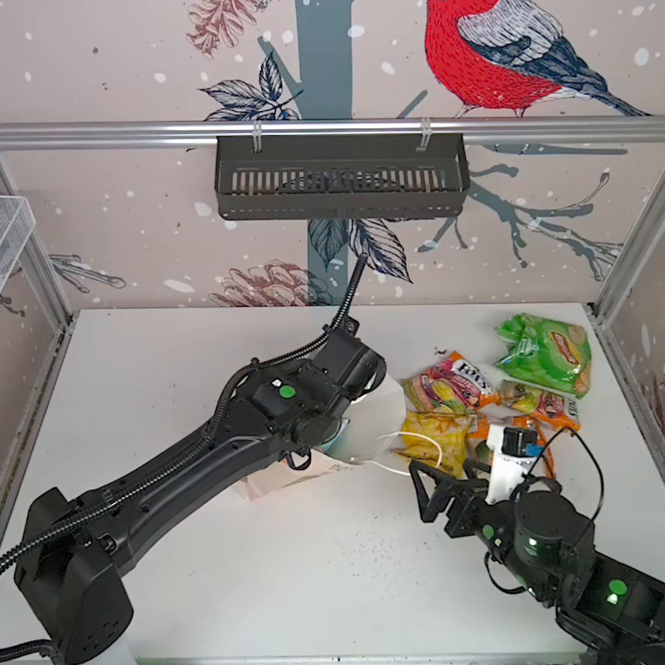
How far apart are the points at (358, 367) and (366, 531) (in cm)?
41.5
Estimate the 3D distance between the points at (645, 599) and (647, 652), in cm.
5.1
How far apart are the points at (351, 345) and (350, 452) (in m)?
0.358
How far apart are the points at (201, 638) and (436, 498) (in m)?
0.429
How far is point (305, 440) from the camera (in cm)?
55.3
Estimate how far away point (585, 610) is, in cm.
54.8
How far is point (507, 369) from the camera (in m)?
1.066
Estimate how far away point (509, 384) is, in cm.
107.1
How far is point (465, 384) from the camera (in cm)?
105.5
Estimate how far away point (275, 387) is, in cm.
55.8
